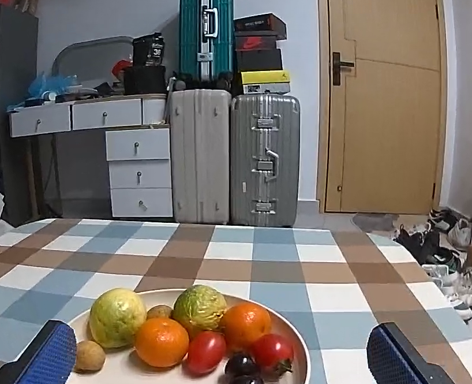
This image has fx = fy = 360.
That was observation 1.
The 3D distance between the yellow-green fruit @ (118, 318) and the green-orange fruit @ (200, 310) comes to 0.07 m.
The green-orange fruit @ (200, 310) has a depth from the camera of 0.27 m.
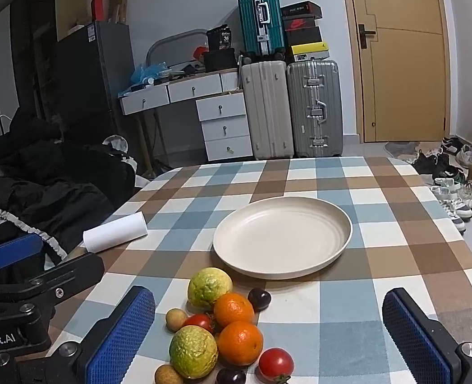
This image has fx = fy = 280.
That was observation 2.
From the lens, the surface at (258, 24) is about 1.65 m away.
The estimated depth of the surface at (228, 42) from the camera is 1.78 m.
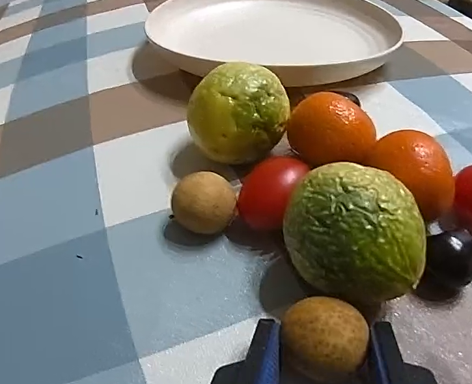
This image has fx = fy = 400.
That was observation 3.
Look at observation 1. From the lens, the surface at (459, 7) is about 1.90 m away.
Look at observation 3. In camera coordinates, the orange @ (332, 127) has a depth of 0.16 m.
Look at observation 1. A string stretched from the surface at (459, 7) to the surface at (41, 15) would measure 2.99 m.
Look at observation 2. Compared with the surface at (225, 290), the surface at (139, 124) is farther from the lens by 2.03 m.
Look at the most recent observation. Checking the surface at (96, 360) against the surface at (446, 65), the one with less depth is the surface at (96, 360).
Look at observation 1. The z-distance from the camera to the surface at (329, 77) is 2.18 m.
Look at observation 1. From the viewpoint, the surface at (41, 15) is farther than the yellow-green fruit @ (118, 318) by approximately 1.85 m.
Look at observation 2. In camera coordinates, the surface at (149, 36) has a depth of 2.23 m.
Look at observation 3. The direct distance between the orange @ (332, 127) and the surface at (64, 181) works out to 0.14 m.
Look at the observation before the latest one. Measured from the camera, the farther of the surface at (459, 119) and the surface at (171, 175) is the surface at (459, 119).
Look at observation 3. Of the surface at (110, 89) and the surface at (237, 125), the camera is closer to the surface at (237, 125).
